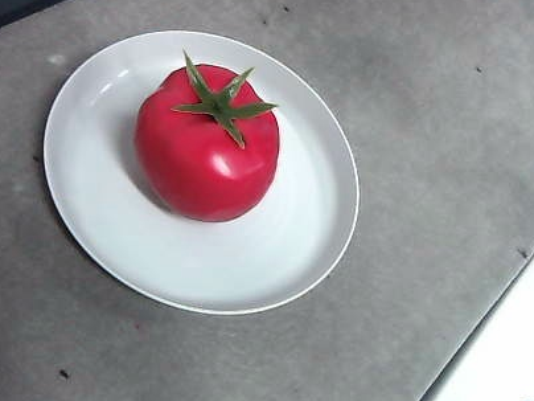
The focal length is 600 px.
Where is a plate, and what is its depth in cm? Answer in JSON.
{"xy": [250, 264], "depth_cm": 35.7}
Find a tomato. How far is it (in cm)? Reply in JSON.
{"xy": [205, 135], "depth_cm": 30.8}
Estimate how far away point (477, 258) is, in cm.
42.6
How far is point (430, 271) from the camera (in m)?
0.407
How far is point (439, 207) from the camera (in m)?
0.430
